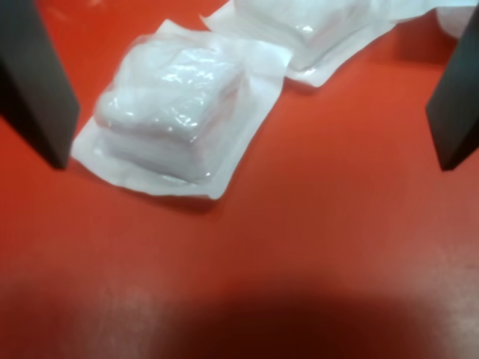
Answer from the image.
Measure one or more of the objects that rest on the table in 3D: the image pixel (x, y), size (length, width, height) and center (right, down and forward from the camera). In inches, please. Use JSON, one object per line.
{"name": "white gauze package", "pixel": [179, 113], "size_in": [3.4, 2.7, 1.1], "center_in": [-1.0, -1.5, 7.4]}

